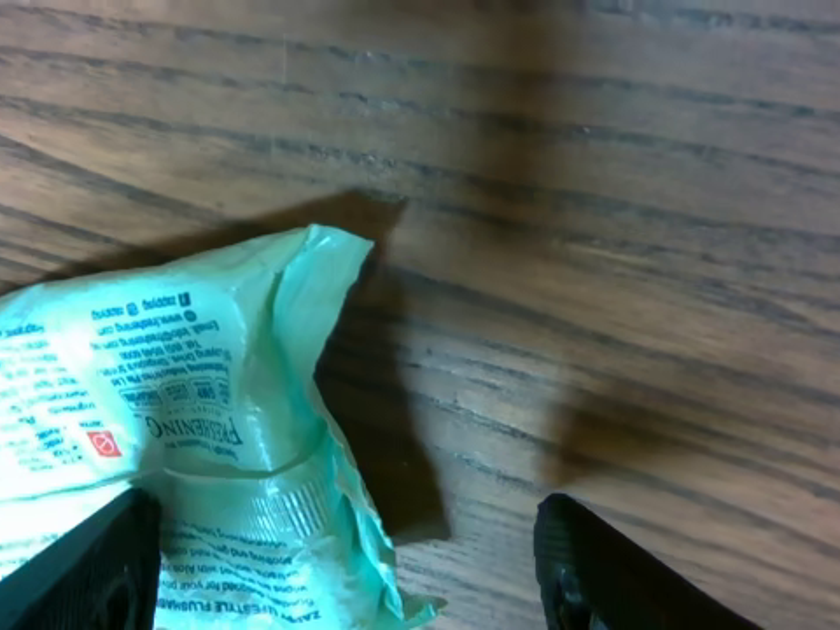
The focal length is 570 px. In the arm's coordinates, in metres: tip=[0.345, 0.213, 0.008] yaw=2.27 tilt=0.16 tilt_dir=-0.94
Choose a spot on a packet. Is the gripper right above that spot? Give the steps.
Packet: at (67, 420)
Going straight down, the gripper lands at: (361, 512)
Offset right in the picture ≈ -0.050 m
Offset up in the picture ≈ 0.013 m
Picture right, in the arm's axes = (cos(yaw), sin(yaw)) = (cos(2.27), sin(2.27)) = (-0.644, 0.765)
Picture up, in the arm's axes = (-sin(yaw), cos(yaw)) = (-0.765, -0.644)
Move = offset right × picture right + offset up × picture up = -0.050 × (-0.644, 0.765) + 0.013 × (-0.765, -0.644) = (0.022, -0.047) m
Goal = tip + move = (0.345, 0.213) + (0.022, -0.047) = (0.367, 0.166) m
Length of the move = √(0.022² + (-0.047)²) = 0.052 m
Lined up (within 0.02 m)? 0.052 ≥ 0.02, so no
